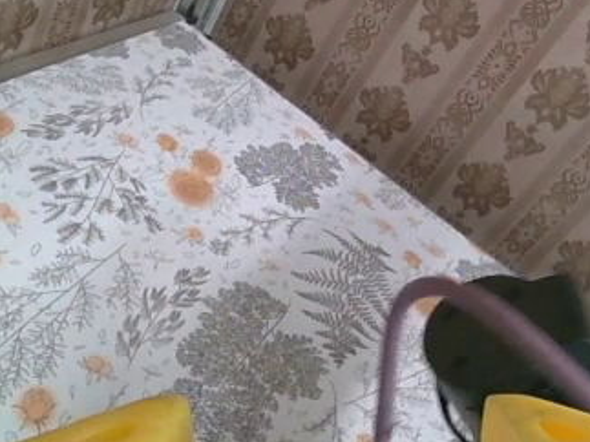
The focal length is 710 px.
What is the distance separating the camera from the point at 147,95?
0.67 metres

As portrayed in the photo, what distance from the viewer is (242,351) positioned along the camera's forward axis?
20.13 inches

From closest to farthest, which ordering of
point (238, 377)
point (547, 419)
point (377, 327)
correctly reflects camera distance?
point (547, 419)
point (238, 377)
point (377, 327)

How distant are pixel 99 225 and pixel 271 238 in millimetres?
146

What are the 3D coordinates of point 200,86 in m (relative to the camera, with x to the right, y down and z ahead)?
(-0.095, -0.136, 0.715)

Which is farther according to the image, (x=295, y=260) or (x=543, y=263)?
(x=543, y=263)

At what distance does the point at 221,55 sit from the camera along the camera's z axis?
0.78m

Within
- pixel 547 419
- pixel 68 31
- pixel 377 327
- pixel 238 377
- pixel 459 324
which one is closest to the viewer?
pixel 547 419

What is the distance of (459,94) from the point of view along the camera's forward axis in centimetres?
76.2

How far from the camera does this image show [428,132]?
79.9 cm

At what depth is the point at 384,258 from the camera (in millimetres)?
661

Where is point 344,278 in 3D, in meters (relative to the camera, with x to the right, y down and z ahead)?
(0.043, 0.048, 0.614)

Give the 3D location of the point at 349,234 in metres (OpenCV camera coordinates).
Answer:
(0.051, 0.012, 0.661)

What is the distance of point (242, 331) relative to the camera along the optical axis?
1.721 feet

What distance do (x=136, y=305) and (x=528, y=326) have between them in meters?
0.30

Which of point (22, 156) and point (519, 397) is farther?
point (22, 156)

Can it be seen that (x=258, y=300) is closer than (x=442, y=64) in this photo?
Yes

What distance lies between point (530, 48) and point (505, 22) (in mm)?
37

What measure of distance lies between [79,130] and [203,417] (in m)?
0.27

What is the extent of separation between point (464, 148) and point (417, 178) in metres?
0.07

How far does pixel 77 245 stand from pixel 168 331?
90mm

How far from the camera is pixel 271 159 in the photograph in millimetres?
685

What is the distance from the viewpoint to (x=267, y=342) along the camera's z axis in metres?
0.53
